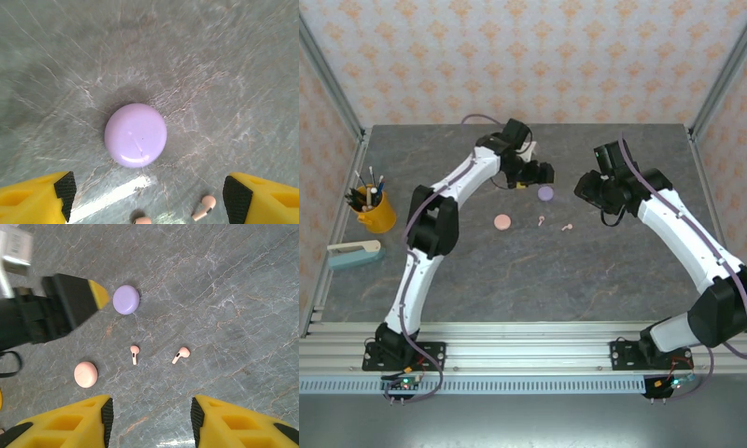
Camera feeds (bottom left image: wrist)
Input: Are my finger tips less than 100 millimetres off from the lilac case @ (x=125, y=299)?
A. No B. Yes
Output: A
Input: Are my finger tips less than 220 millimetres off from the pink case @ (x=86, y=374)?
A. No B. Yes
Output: A
